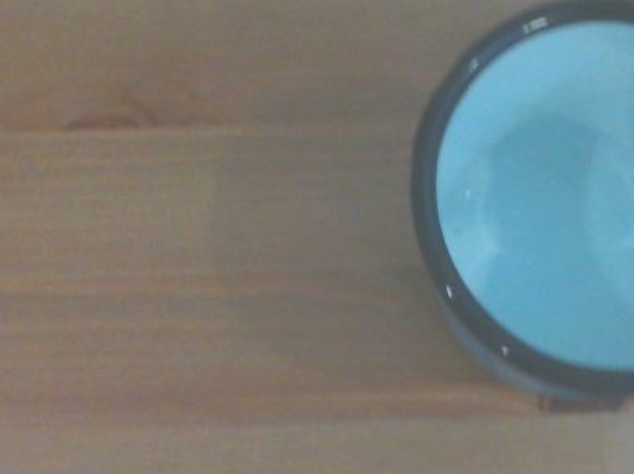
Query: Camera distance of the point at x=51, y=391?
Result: roughly 12.0 inches
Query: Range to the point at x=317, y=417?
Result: roughly 11.5 inches
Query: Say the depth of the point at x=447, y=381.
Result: roughly 11.5 inches
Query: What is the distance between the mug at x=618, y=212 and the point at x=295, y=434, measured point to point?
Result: roughly 4.5 inches
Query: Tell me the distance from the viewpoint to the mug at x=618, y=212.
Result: roughly 11.0 inches
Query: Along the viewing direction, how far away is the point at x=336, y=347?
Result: roughly 11.7 inches
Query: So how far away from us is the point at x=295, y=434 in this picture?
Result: roughly 11.5 inches
